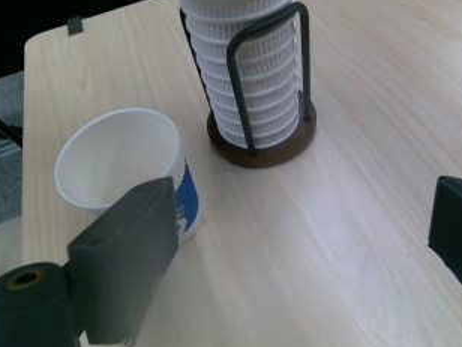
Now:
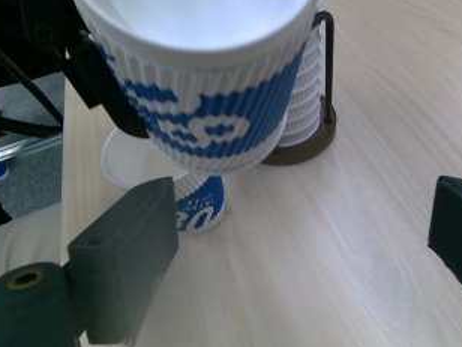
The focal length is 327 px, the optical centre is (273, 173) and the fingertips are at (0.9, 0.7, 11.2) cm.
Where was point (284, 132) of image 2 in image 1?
[260, 133]
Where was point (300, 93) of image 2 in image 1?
[276, 92]
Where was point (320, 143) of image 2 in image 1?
[299, 143]
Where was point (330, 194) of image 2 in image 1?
[312, 198]
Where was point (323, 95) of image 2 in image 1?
[301, 90]
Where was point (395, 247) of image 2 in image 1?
[381, 251]
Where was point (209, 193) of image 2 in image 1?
[180, 204]
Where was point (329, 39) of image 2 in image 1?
[304, 31]
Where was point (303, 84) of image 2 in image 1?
[279, 82]
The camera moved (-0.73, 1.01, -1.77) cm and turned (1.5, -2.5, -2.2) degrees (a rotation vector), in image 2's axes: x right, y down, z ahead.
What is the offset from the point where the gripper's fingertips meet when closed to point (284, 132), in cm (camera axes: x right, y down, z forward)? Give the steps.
Same point in image 1: (260, 133)
Lens distortion: small
Without the rotation = (260, 133) rotated by (-1.5, 2.5, 2.2) degrees = (276, 141)
Parallax in y = 141 − 132 = 9 px, too small to triangulate
Depth by eye ≈ 29.6 cm
Right of the camera = (x − centre x) × depth / focal length = (284 − 273) × 29.6 / 327 = 1.0 cm
Down from the camera = (y − centre y) × depth / focal length = (132 − 173) × 29.6 / 327 = -3.7 cm
Offset = (right, down, depth) − fingertips = (1.0, -3.7, 29.6) − (0.9, 0.7, 11.2) = (0.1, -4.4, 18.4) cm
Between the fingers? no
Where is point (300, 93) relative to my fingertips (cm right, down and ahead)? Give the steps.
Same point in image 1: (276, 92)
Lens distortion: small
Without the rotation = (276, 92) rotated by (-1.5, 2.5, 2.2) degrees = (293, 101)
Parallax in y = 101 − 93 = 8 px, too small to triangulate
Depth by eye ≈ 26.8 cm
Right of the camera = (x − centre x) × depth / focal length = (300 − 273) × 26.8 / 327 = 2.2 cm
Down from the camera = (y − centre y) × depth / focal length = (93 − 173) × 26.8 / 327 = -6.6 cm
Offset = (right, down, depth) − fingertips = (2.2, -6.6, 26.8) − (0.9, 0.7, 11.2) = (1.3, -7.3, 15.6) cm
Between the fingers? no
